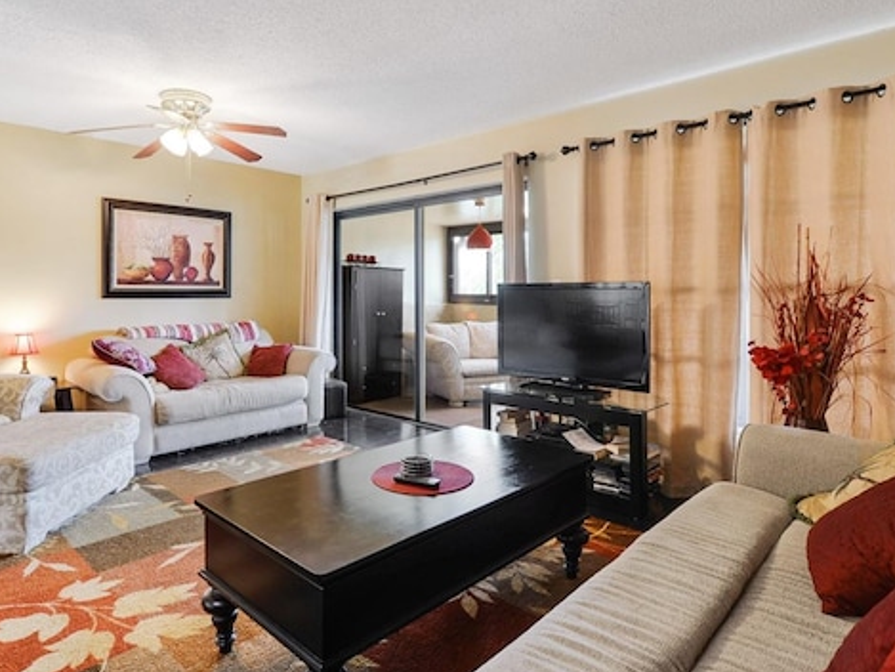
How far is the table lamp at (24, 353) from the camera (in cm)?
407.4
